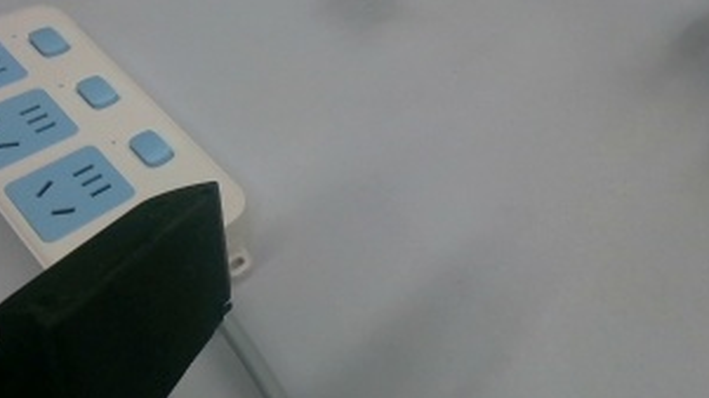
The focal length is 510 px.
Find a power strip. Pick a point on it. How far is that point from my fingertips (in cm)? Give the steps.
Where the fingertips would meet: pixel (472, 199), depth ≈ 11.4 cm
Power strip: pixel (67, 142), depth ≈ 20.9 cm
Forward = object depth - fingertip depth = 20.9 - 11.4 = 9.5 cm
Right of the fingertips ≈ -15.9 cm
Down from the fingertips ≈ -1.7 cm
Distance = sqrt(forward^2 + right^2 + down^2) = sqrt(9.5^2 + (-15.9)^2 + (-1.7)^2) = 18.6 cm
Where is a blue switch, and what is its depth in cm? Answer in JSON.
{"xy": [151, 149], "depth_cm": 21.3}
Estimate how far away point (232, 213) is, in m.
0.207
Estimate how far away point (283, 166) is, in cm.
26.0
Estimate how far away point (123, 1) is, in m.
0.309
